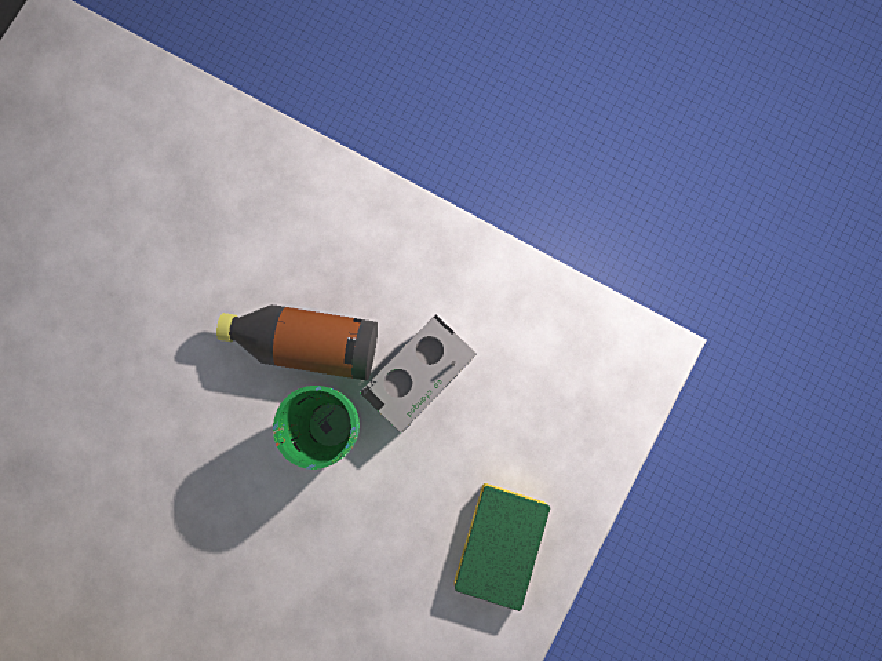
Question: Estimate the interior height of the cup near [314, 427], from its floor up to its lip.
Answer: 3.7 inches

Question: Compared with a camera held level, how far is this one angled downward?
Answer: 83°

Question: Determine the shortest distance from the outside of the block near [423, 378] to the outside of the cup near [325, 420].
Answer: 0.5 inches

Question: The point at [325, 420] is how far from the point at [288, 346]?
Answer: 3.9 inches

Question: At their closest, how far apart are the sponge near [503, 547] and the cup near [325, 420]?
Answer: 5.7 inches

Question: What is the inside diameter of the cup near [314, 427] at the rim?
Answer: 2.8 inches

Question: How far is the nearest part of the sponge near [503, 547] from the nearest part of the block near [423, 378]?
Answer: 4.0 inches

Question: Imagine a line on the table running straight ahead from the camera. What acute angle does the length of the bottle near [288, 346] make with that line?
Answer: 80°

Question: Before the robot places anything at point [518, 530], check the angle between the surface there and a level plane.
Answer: 0°

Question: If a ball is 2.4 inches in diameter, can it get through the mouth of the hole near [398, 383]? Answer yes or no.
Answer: No

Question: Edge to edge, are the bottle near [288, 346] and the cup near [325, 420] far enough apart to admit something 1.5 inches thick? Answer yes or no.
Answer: No

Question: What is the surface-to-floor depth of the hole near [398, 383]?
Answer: 0.7 inches

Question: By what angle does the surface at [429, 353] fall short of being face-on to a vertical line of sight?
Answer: 0°

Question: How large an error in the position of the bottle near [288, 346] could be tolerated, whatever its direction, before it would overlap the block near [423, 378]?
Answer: 0.2 inches

